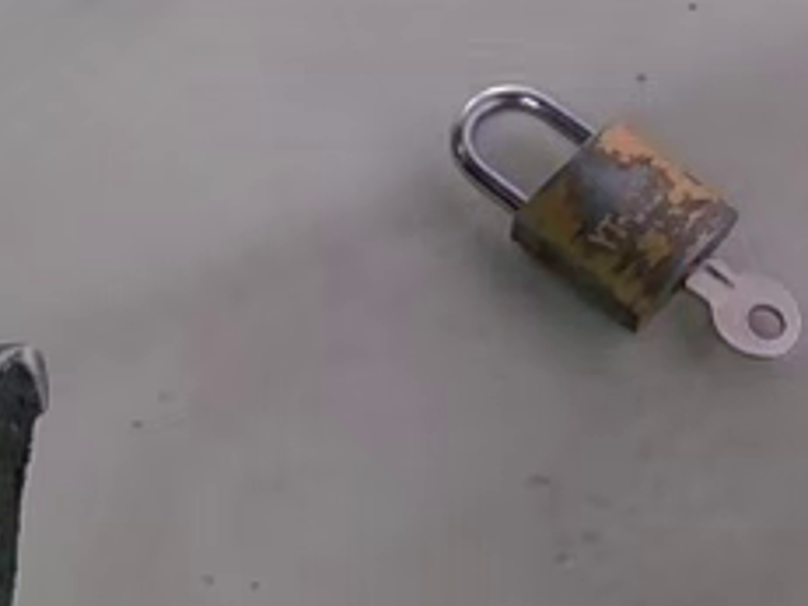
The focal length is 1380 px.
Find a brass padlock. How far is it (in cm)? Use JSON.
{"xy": [617, 222], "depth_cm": 19.6}
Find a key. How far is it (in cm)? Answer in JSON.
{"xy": [757, 317], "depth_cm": 19.6}
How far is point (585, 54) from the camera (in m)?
0.217
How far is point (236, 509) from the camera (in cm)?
18.0
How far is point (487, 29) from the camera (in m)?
0.218
